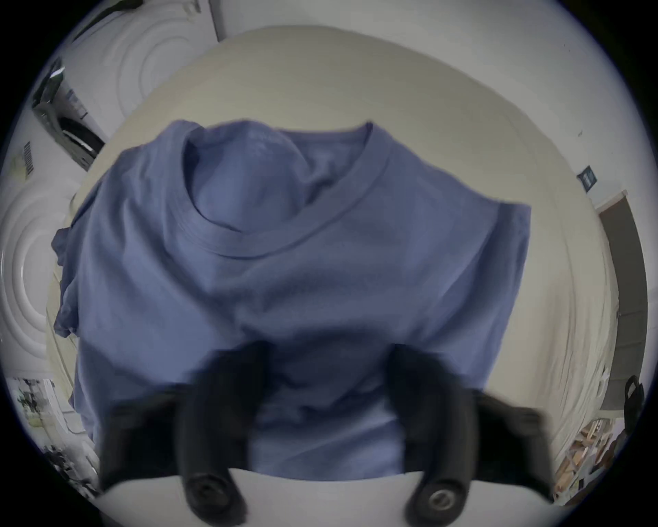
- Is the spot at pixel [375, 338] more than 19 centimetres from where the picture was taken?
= nope
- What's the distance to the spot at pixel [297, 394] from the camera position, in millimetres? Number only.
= 121
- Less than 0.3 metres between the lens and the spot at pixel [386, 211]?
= yep
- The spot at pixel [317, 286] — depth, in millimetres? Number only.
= 134
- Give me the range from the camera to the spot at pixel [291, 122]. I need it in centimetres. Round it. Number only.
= 14
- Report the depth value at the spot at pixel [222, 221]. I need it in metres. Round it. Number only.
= 0.14
